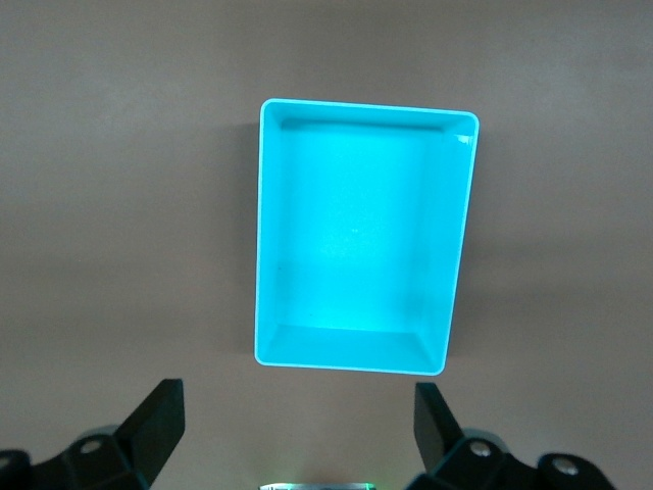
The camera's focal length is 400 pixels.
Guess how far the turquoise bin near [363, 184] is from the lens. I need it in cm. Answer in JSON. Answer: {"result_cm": 53.4}
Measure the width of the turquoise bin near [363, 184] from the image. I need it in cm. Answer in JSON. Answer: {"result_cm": 23.5}
